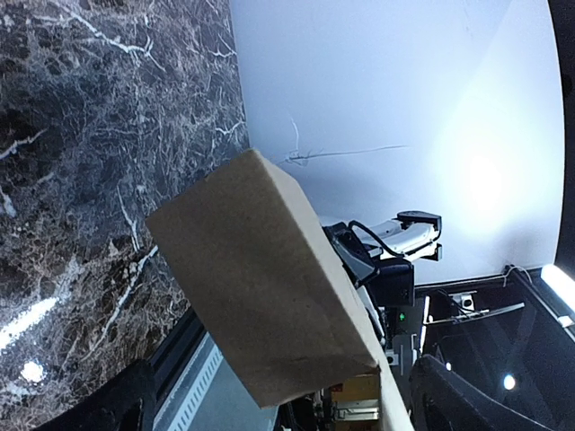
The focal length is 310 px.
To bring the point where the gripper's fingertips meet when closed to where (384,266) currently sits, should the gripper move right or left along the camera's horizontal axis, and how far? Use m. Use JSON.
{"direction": "right", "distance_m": 0.132}

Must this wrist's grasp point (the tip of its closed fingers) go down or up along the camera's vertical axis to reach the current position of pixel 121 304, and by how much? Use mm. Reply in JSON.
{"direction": "down", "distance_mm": 30}

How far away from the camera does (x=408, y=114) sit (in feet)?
2.33

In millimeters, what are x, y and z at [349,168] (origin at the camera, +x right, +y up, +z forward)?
(180, 126, 782)

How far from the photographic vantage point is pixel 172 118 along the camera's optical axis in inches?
14.96

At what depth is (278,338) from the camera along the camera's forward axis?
0.10 m

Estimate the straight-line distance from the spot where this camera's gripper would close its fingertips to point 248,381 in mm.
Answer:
24

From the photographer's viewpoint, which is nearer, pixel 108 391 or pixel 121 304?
pixel 108 391

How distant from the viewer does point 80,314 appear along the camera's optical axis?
20.6cm

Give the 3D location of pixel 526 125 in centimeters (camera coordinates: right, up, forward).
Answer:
(69.4, 25.7, 64.5)

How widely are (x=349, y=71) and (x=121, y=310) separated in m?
0.72

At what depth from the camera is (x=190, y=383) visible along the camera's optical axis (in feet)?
1.16

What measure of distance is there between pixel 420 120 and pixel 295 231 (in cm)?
75.0

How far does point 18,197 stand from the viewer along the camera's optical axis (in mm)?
159

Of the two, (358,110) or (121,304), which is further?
(358,110)

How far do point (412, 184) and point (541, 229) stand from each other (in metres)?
0.48

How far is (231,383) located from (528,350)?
3905 millimetres

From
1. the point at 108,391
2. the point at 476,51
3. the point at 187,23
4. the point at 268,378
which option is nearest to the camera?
the point at 108,391

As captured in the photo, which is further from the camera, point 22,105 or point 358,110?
point 358,110

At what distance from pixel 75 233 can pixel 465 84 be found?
2.848ft

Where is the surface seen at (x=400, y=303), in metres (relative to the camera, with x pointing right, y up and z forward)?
(0.155, -0.111, 0.365)

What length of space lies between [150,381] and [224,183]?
7.2 centimetres

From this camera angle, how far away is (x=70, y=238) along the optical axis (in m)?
0.21

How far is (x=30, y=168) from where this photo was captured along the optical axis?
17.1 cm

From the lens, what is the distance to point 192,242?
4.24 inches

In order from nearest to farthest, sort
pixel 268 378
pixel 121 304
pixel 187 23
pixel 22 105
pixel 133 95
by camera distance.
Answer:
1. pixel 268 378
2. pixel 22 105
3. pixel 121 304
4. pixel 133 95
5. pixel 187 23

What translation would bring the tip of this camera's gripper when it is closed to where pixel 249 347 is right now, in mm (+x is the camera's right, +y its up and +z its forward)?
(-14, 6, 14)
